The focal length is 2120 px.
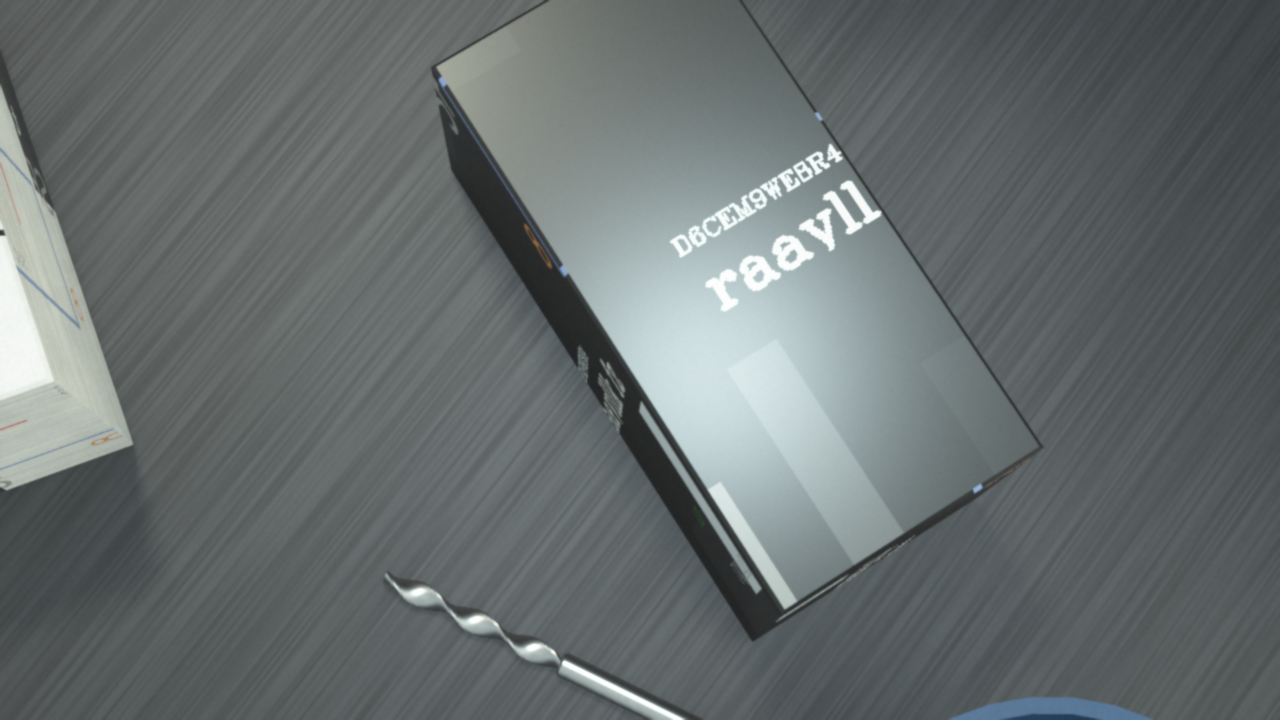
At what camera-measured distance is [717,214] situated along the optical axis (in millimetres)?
411

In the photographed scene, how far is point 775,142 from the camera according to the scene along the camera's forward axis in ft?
1.36

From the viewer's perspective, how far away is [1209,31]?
1.633ft

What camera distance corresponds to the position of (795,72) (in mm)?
493

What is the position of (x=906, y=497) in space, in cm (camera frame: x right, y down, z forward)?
(5.0, 2.6, 40.1)

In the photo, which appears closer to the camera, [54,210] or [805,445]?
[805,445]

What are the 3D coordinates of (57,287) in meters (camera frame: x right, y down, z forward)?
(-0.122, -0.015, 0.443)

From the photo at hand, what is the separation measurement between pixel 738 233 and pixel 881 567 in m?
0.10

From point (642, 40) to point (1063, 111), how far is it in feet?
0.41

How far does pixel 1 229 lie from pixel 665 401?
0.429 ft

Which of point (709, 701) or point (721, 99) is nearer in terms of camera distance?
point (721, 99)

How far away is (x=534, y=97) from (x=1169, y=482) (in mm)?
172

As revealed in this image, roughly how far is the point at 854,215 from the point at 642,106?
47 mm

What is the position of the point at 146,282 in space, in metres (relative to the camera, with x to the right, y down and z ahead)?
(-0.111, -0.018, 0.478)

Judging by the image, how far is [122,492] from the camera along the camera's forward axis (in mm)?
468

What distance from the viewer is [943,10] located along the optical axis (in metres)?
0.50

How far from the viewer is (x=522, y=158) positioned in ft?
1.35

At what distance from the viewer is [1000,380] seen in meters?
0.48

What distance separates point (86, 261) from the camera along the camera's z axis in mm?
479

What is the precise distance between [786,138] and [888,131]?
82 millimetres

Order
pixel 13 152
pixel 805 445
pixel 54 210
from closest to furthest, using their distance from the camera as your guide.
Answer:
pixel 805 445 < pixel 13 152 < pixel 54 210

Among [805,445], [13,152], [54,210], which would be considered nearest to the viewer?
[805,445]

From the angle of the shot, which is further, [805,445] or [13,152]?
[13,152]
